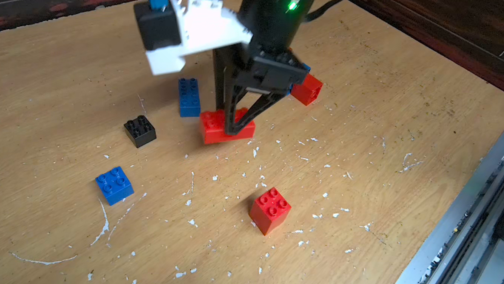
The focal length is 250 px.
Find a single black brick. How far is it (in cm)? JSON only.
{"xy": [140, 131], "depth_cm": 35.2}
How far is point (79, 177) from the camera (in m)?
0.324
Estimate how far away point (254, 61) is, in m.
0.220
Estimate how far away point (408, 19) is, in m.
0.647
